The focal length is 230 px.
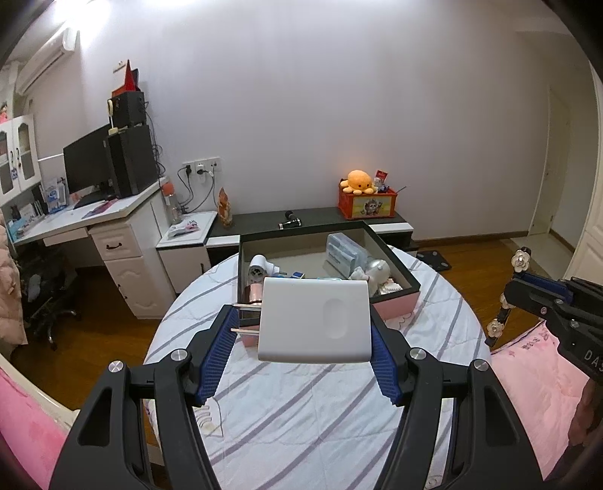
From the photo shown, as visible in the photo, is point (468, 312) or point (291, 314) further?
point (468, 312)

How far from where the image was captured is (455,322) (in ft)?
1.020

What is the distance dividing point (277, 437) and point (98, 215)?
47.37 inches

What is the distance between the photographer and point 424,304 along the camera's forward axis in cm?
35.7

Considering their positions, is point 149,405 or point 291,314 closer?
point 291,314

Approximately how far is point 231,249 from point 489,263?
2.087 metres

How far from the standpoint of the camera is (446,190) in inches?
60.53

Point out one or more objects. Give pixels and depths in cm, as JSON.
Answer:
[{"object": "pink storage box", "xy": [400, 305], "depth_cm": 33.3}, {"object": "round table", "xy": [302, 415], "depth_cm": 22.2}, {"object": "flat white box", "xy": [315, 320], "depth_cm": 9.6}]

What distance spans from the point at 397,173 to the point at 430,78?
77.7 cm

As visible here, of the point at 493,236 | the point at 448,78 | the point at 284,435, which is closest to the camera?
the point at 284,435

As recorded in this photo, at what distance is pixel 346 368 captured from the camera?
0.907 ft

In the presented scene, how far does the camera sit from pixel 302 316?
97 mm

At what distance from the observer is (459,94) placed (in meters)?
1.116

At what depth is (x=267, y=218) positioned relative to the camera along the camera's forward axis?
1.401m

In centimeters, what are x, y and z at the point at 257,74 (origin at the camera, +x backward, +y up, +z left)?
(-104.3, 98.8, 22.1)

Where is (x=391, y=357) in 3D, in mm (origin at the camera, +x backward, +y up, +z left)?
(-73, -40, -35)

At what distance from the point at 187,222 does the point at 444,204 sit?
1.916 m

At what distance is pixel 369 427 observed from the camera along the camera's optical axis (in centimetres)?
19.9
